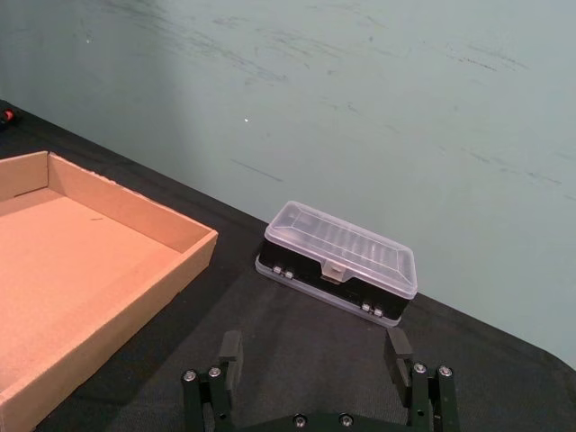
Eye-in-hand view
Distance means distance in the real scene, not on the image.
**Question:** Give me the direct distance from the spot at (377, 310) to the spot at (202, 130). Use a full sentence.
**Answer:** The Euclidean distance from the spot at (377, 310) to the spot at (202, 130) measures 55.3 cm.

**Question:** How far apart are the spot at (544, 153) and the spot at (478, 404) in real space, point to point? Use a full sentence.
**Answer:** The vector from the spot at (544, 153) to the spot at (478, 404) has a length of 43.3 cm.

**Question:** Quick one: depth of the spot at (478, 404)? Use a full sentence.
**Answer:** The camera sees the spot at (478, 404) at a depth of 30.1 cm.

